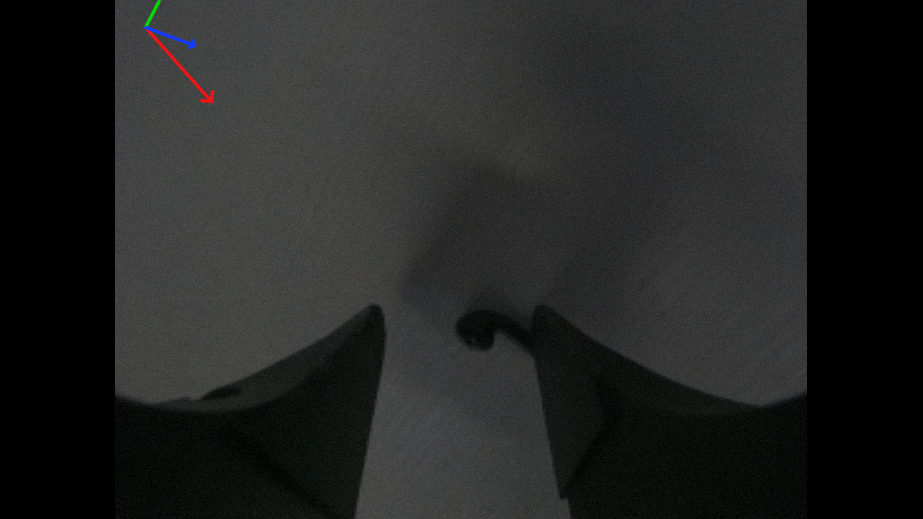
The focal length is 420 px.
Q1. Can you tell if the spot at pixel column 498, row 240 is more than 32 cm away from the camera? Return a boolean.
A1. False

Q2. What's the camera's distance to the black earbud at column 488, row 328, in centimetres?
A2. Estimated at 15 cm.

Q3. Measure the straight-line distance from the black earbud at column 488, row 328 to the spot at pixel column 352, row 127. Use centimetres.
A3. I get 9 cm.

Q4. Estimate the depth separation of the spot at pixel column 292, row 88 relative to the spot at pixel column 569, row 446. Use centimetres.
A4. It's 5 cm deeper.

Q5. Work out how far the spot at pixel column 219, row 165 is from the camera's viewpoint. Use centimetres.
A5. I'd say 17 cm.

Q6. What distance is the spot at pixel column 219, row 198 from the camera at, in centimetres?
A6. 17 cm or so.

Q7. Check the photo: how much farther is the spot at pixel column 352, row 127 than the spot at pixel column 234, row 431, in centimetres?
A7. The spot at pixel column 352, row 127 is 10 cm farther back.

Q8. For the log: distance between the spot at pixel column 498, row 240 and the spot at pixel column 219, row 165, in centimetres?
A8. Somewhere around 12 cm.

